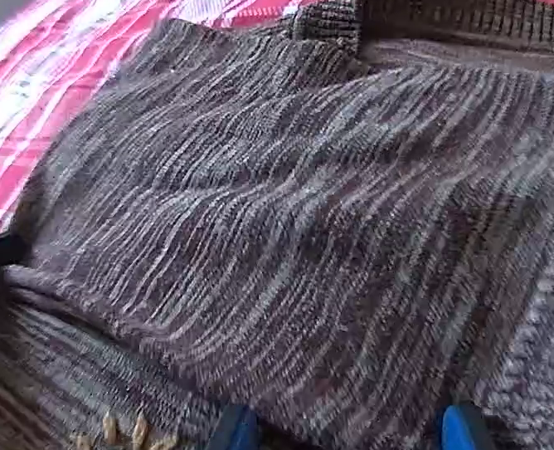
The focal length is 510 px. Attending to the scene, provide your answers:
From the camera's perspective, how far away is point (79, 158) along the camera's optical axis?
220 mm

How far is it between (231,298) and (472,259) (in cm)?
6.8

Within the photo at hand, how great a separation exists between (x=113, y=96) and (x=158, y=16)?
0.144 metres

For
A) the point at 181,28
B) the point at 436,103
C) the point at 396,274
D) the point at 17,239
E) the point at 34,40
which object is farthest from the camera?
the point at 34,40

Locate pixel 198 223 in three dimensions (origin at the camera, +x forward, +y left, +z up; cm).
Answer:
(16.7, 2.6, 0.1)

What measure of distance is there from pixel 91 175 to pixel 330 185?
111mm

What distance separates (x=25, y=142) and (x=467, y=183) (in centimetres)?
28.3

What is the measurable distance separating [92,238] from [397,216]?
11.5 centimetres

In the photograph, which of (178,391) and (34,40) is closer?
(178,391)

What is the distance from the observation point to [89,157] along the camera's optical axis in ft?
0.713

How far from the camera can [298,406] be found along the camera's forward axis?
0.118m

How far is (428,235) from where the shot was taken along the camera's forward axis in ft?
0.435

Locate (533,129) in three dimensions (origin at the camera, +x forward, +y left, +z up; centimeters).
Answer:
(14.5, -7.9, 3.2)

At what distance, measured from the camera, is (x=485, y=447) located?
0.277ft

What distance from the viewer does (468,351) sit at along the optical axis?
110mm

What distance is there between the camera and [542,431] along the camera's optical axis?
91mm

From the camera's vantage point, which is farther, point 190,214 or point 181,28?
point 181,28

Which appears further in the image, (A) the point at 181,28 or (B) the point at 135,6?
(B) the point at 135,6

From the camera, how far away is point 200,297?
15.1cm

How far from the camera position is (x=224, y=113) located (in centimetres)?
20.3

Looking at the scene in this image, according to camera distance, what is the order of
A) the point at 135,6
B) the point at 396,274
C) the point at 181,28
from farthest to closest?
the point at 135,6 → the point at 181,28 → the point at 396,274

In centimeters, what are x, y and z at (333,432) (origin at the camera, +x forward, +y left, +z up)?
(11.1, -1.2, -4.8)

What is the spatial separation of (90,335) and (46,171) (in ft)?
0.326
